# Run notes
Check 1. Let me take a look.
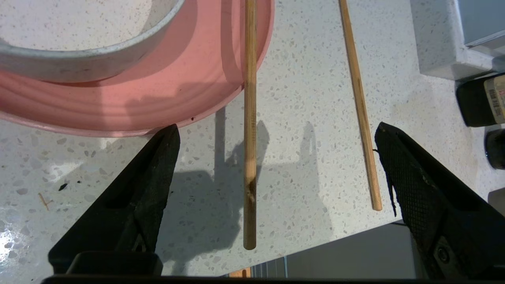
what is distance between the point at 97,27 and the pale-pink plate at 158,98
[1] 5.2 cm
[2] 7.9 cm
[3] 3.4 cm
1
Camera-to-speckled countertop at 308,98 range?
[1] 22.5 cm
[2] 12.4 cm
1
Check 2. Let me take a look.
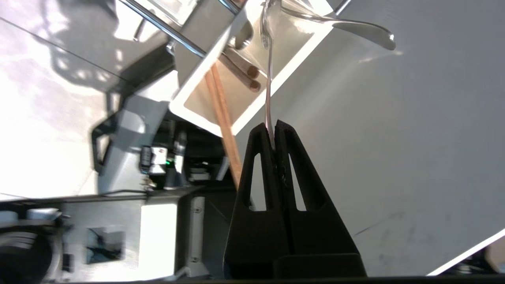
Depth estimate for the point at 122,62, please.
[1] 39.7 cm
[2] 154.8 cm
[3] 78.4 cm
3
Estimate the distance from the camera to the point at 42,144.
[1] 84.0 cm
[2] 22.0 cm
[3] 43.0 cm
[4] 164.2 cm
1
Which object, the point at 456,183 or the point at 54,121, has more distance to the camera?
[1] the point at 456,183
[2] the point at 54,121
2
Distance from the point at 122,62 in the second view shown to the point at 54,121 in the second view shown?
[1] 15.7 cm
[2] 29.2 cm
2
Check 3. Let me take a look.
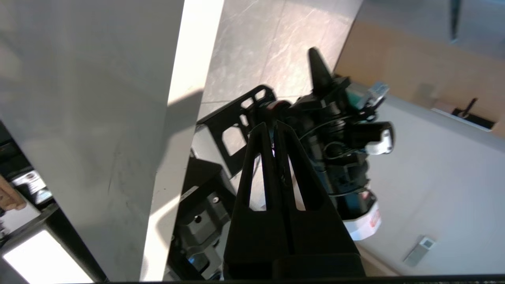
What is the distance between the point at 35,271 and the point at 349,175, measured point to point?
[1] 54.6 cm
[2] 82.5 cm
1
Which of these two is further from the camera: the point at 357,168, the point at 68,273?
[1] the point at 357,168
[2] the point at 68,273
1
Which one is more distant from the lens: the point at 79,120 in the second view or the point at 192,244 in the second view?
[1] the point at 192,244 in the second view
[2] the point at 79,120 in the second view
2
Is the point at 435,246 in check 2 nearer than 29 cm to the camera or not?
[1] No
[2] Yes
2
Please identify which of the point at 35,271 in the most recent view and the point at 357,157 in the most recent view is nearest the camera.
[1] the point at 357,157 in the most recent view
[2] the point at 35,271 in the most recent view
2
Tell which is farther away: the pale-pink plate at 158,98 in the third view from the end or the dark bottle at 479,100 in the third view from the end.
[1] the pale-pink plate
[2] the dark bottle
2
